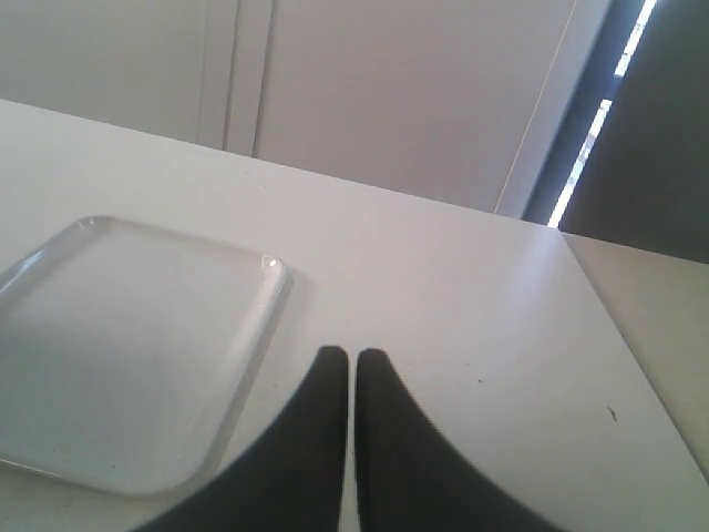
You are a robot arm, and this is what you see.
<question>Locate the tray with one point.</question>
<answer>(134, 345)</answer>
